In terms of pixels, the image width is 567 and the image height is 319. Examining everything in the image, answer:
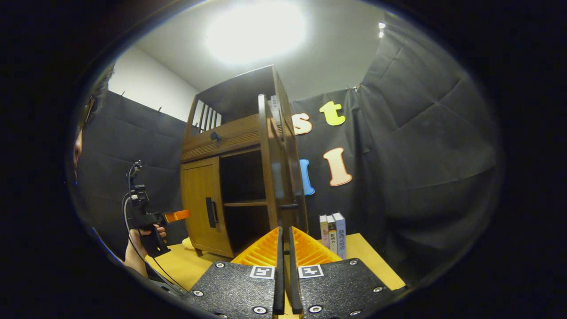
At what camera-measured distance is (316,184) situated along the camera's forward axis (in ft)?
3.29

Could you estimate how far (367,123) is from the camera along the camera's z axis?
863 mm

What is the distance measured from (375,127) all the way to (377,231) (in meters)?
0.80

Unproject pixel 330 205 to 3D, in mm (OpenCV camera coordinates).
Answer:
(322, 339, 924)

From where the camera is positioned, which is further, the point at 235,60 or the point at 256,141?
the point at 235,60

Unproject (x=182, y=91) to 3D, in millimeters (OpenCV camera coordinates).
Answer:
(-1636, -1306, 1548)

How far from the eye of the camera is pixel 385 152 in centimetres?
69.4

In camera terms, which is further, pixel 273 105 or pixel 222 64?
pixel 222 64

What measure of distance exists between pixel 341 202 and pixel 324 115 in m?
0.82

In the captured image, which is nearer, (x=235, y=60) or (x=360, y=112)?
(x=360, y=112)

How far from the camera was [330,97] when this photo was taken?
1162mm

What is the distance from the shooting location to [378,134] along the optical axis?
752mm

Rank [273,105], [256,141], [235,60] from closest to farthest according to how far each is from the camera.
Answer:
[256,141] < [273,105] < [235,60]

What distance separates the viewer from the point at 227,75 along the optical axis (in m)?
1.83

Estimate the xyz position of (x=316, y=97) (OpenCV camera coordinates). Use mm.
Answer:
(306, -717, 1222)

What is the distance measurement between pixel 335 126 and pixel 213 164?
0.94m

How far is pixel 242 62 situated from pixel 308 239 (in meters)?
2.46

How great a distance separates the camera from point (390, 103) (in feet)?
1.97

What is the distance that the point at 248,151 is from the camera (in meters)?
0.53

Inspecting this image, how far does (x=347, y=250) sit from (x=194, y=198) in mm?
773

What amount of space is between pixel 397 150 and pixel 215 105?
1.28m

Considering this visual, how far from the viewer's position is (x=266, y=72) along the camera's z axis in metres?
0.66

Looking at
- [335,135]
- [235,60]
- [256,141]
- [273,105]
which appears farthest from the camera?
[235,60]
